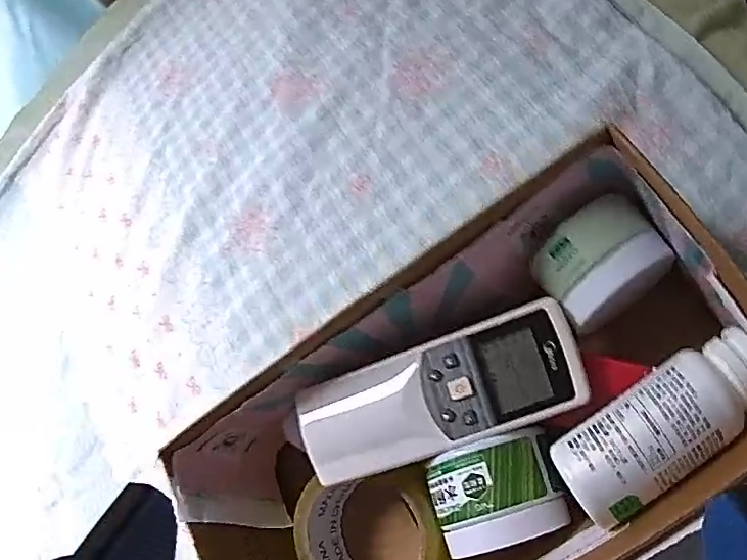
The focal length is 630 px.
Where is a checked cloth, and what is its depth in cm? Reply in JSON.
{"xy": [332, 66], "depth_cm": 46.5}
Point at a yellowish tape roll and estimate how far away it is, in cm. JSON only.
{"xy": [368, 549], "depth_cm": 38.8}
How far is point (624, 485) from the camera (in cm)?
25.6
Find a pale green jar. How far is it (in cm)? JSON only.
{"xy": [603, 255], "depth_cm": 29.9}
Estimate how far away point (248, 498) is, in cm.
37.7
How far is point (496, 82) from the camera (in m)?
0.411
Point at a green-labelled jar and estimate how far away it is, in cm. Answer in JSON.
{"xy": [496, 496], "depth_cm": 30.0}
